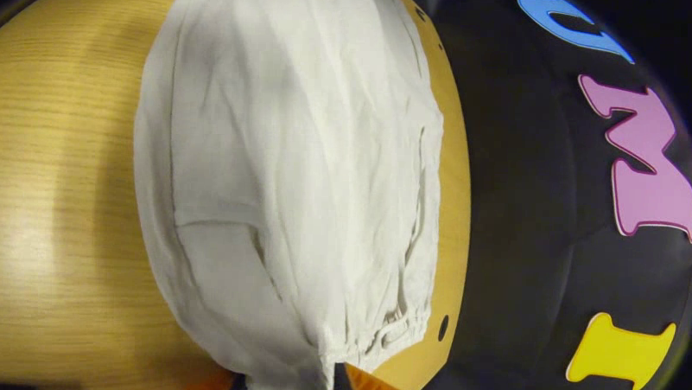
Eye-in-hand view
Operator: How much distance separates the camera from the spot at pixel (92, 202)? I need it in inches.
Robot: Measured from the camera, the spot at pixel (92, 202) is 2.9 in away.
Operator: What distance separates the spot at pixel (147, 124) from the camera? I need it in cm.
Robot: The spot at pixel (147, 124) has a depth from the camera of 8.9 cm.
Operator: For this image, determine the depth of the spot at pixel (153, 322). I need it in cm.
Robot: The spot at pixel (153, 322) appears at a camera distance of 8.6 cm.
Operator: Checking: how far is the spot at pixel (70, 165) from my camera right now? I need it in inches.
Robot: The depth of the spot at pixel (70, 165) is 2.6 in.
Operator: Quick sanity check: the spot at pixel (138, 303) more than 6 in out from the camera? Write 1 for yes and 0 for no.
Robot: 0
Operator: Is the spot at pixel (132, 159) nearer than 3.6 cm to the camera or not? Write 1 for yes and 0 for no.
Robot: 0
